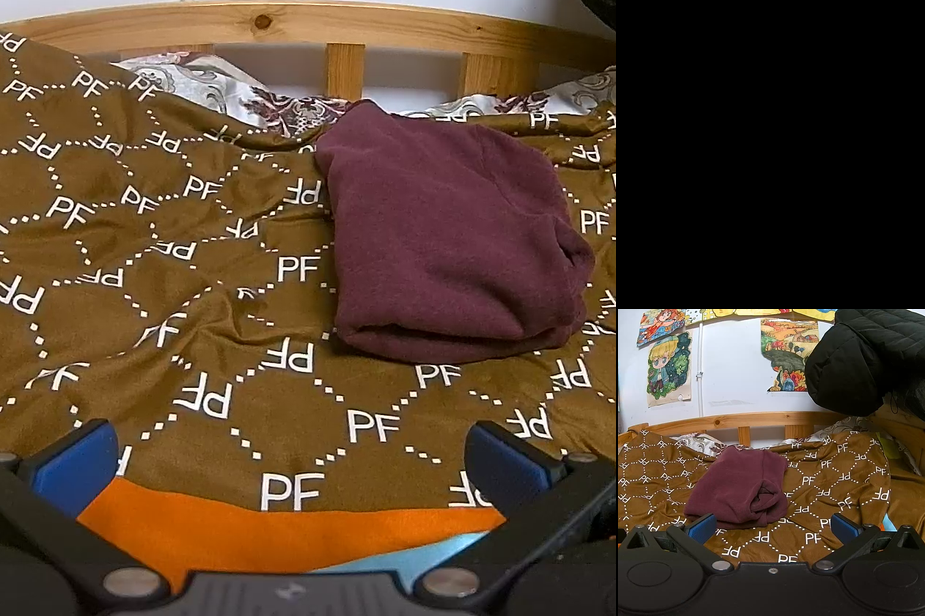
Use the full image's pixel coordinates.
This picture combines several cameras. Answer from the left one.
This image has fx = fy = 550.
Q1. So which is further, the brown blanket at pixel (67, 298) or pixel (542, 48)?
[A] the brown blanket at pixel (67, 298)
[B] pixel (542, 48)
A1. B

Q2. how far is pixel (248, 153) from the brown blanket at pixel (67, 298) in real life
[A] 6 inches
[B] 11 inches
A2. B

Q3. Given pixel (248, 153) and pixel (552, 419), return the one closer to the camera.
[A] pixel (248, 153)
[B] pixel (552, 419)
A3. B

